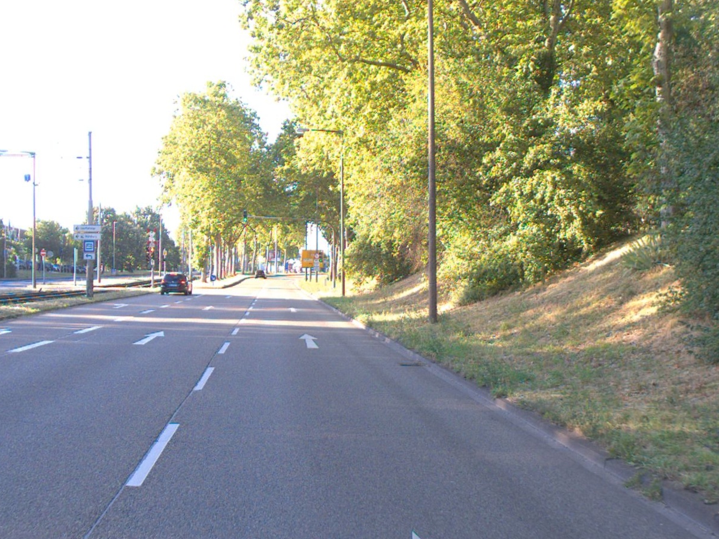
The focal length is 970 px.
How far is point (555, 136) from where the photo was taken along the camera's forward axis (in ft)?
91.3

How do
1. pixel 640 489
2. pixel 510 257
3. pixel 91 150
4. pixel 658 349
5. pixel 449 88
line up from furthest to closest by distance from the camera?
pixel 91 150 > pixel 449 88 > pixel 510 257 > pixel 658 349 > pixel 640 489

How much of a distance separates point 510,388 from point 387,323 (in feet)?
51.2

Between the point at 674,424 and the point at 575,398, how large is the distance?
2.10 metres

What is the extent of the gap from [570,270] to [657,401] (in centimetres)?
1641

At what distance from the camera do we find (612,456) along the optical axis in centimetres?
819

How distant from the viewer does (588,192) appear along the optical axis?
2696cm

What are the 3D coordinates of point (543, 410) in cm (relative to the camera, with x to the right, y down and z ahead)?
(199, 146, 1059)

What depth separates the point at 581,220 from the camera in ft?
88.9

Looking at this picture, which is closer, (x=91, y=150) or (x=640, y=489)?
(x=640, y=489)

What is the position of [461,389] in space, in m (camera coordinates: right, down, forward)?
(1.42, 1.59, 13.59)

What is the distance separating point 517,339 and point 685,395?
8908 mm

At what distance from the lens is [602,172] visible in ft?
90.7

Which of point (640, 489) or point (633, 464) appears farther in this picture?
point (633, 464)

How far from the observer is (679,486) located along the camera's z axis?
6.92m

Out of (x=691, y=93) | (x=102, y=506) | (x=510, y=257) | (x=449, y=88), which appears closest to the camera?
(x=102, y=506)

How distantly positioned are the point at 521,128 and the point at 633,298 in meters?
10.4

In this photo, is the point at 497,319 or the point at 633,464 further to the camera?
the point at 497,319

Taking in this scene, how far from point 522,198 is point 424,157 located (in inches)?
155

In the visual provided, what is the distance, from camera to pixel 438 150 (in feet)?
100.0

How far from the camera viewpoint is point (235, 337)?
78.8 ft

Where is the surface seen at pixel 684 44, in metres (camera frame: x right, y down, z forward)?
(6.08, -4.01, 18.46)

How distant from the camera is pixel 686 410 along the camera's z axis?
391 inches
